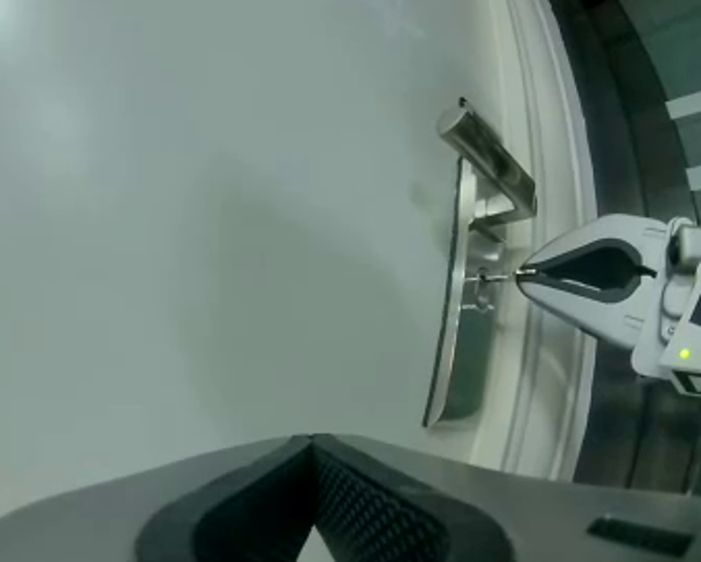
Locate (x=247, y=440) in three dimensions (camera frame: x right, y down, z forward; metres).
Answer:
(-0.059, 0.095, 0.165)

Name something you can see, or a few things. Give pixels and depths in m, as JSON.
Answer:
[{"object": "key", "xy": [525, 270], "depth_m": 0.238}]

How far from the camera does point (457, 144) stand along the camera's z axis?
0.203m

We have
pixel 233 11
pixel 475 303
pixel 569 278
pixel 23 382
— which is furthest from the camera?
pixel 475 303

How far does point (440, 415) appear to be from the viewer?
248 mm

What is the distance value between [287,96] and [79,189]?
14.4 centimetres

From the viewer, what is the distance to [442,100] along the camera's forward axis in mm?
298

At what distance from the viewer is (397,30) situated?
0.270m

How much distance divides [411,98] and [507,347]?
255 millimetres

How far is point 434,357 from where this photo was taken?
0.850 feet

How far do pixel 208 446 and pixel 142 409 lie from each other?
0.043 m

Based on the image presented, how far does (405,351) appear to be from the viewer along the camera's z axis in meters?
0.240

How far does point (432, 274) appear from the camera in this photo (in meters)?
0.263

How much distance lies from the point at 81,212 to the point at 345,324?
17.0 centimetres

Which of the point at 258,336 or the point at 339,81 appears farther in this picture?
the point at 339,81

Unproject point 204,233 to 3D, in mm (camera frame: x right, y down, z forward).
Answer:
(-80, -27, 158)

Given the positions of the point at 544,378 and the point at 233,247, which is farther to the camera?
the point at 544,378

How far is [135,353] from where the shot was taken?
0.134 metres
